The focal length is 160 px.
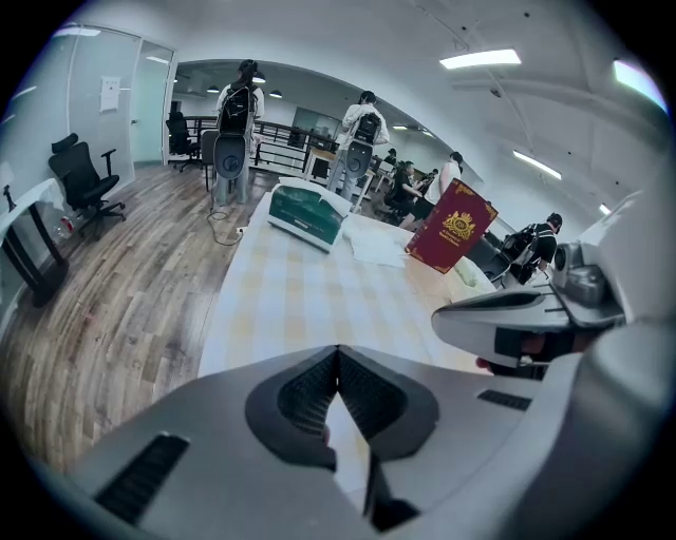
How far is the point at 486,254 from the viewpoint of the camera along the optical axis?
0.725 meters

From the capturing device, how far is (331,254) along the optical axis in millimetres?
337

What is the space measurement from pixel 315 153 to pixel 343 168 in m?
0.626

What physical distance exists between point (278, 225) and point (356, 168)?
5.498 feet

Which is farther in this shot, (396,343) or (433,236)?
(433,236)

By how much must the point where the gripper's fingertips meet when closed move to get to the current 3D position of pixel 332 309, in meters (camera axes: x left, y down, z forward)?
(0.018, 0.007, 0.127)

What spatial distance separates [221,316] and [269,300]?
0.067 metres

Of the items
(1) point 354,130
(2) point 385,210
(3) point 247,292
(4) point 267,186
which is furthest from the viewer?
(2) point 385,210

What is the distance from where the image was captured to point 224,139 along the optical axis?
97.7cm

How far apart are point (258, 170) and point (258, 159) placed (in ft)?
0.687

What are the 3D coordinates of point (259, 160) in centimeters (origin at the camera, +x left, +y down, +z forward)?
(161.5, -222.3, 266.9)

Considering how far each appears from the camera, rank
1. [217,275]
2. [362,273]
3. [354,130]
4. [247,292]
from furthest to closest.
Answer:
[354,130]
[217,275]
[362,273]
[247,292]

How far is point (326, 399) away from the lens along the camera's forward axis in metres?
0.090

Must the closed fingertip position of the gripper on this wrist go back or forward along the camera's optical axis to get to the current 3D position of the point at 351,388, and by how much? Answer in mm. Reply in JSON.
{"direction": "back", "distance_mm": 24}

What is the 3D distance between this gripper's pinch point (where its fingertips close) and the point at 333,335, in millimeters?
103

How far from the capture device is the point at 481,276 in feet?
1.653

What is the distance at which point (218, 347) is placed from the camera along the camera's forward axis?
0.135 metres

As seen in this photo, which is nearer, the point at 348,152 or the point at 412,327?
the point at 412,327

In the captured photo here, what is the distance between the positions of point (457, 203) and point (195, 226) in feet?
6.107

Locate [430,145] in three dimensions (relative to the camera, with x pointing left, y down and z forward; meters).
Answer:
(-2.806, -3.840, 3.736)

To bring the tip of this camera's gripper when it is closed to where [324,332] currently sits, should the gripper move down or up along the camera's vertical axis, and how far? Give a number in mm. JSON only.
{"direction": "down", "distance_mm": 31}

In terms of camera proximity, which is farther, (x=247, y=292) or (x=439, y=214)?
(x=439, y=214)

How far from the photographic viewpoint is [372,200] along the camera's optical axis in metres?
3.462

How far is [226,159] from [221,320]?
65.51 inches

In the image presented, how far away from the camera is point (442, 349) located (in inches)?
9.32

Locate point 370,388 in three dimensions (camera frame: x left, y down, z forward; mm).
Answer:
(-16, 62, 71)

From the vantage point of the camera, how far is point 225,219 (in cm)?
136.0
